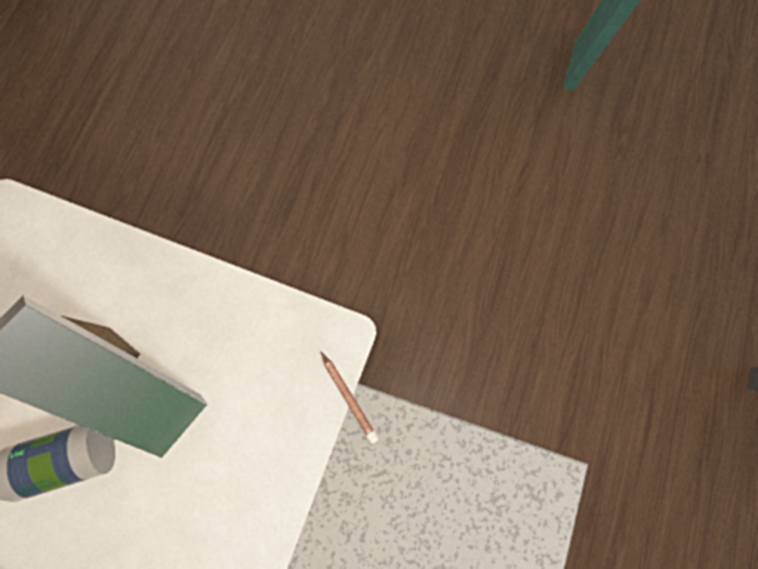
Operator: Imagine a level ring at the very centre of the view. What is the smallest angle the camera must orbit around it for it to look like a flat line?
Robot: 78 deg
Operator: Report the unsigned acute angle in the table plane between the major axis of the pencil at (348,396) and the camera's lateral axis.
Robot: 58 deg
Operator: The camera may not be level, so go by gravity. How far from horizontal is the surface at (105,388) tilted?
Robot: 49 deg
